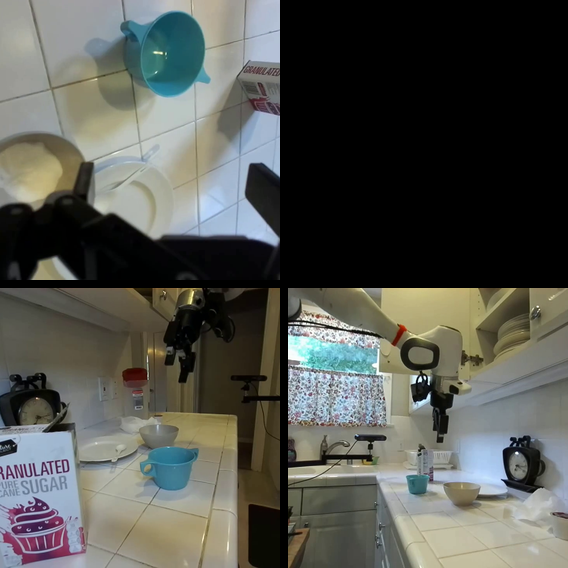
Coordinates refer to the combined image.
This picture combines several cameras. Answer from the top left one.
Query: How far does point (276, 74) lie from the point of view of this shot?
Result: 0.456 meters
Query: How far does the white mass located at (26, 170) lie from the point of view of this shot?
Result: 0.328 meters
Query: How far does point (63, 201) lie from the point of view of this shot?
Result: 0.111 meters
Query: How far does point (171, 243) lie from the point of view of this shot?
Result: 0.093 meters
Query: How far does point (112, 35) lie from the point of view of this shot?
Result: 0.356 meters
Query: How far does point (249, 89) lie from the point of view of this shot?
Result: 0.514 meters
